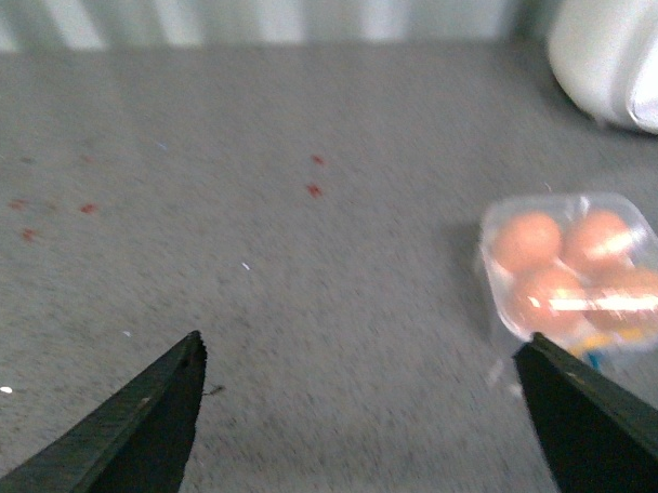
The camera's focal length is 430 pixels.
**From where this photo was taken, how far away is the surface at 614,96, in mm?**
407 mm.

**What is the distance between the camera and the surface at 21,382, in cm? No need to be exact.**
28 cm.

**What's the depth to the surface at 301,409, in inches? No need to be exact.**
10 in.

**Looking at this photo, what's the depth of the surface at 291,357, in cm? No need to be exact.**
29 cm.

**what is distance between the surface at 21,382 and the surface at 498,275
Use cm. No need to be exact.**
32 cm.

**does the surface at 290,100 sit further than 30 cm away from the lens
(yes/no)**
Yes.

